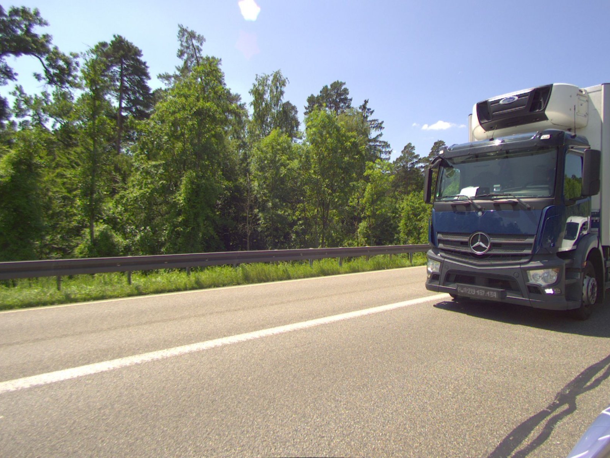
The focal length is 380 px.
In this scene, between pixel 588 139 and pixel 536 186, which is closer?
pixel 536 186

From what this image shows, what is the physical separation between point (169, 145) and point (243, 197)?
867 cm

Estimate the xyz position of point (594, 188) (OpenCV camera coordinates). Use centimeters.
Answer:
(421, -56, 543)

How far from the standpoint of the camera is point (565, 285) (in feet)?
18.0

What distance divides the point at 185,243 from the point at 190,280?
10.6m

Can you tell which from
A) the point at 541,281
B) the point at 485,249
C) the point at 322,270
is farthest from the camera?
the point at 322,270

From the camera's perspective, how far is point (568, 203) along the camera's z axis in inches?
220

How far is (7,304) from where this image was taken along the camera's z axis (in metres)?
6.77

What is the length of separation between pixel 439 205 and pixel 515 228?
137 centimetres

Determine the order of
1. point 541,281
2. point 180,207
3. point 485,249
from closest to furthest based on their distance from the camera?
1. point 541,281
2. point 485,249
3. point 180,207

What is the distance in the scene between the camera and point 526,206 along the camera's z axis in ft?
18.8

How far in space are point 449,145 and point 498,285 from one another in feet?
8.35

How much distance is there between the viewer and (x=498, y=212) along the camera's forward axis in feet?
19.8

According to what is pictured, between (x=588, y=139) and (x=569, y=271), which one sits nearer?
(x=569, y=271)

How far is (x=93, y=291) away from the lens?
7912 millimetres

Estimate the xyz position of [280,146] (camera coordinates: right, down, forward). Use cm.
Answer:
(-166, -542, 2580)

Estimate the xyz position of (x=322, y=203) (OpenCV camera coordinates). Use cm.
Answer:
(131, -185, 2803)

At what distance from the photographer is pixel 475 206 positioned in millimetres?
6329

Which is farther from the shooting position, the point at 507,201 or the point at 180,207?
the point at 180,207

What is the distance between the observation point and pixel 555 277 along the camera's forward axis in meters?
5.61

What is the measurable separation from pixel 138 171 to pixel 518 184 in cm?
1946

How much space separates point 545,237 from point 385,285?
4362mm

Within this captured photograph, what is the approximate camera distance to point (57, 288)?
772 cm
